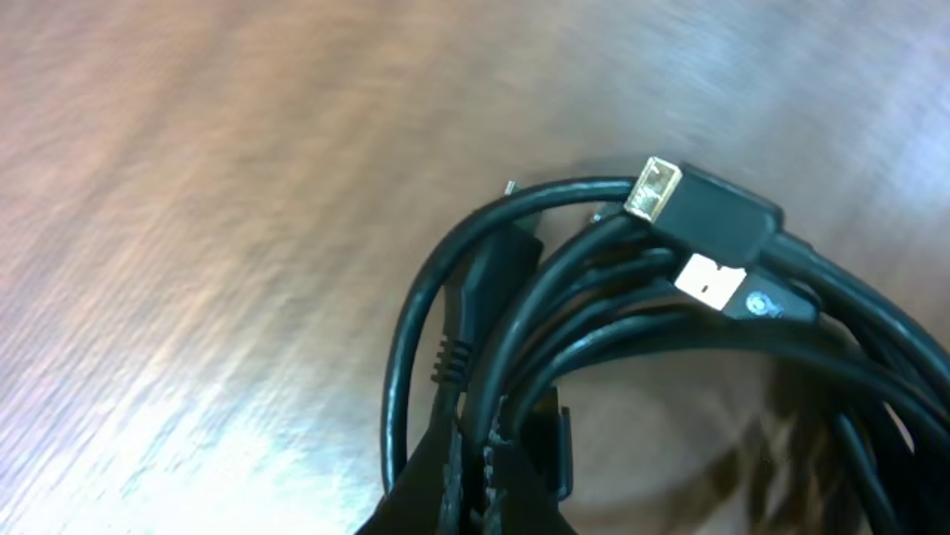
Q1. If the image centre were the origin and the x-axis pointed right, would the USB plug's x value be negative or positive?
A1. positive

Q2. For a viewer looking at a mirror reflection of this photo, which item sits on the right-hand side, the USB plug or the ribbed strain relief?
A2. the ribbed strain relief

